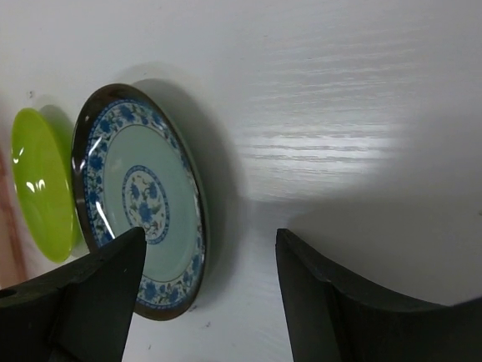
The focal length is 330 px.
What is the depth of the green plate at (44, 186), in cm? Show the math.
Real span ≈ 14.8 cm
Edge pixels: (35, 110), (51, 261)
Span in pixels = √((51 − 35)² + (261 − 110)²) = 152 px
Depth = focal length × real span ÷ span in pixels = 330 × 14.8 ÷ 152 = 32.1 cm
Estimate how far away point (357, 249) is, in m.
0.127
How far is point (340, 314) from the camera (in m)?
0.068
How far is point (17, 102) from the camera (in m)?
0.357
